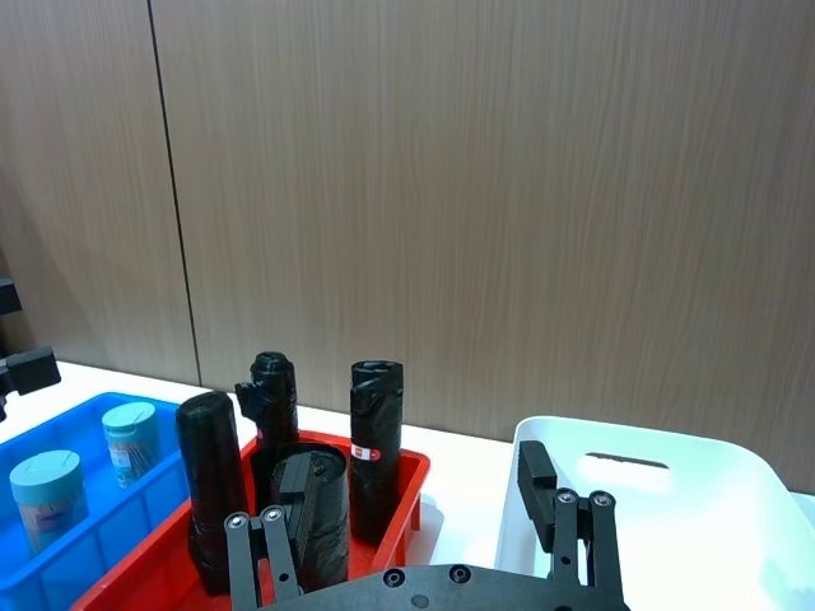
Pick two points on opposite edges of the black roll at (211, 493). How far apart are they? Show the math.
True size ≈ 3.8 cm
Edges: (191, 495), (244, 490)
Apparent size = √((244 - 191)² + (495 - 490)²) = 53 px
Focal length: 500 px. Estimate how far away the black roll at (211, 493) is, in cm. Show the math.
Distance = focal length · true size / apparent size = 500 · 3.8 / 53 = 35.8 cm
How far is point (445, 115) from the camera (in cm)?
52.8
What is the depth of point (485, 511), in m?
0.501
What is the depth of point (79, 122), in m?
0.669
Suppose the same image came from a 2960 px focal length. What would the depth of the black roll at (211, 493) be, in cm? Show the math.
Distance = focal length · true size / apparent size = 2960 · 3.8 / 53 = 212.2 cm
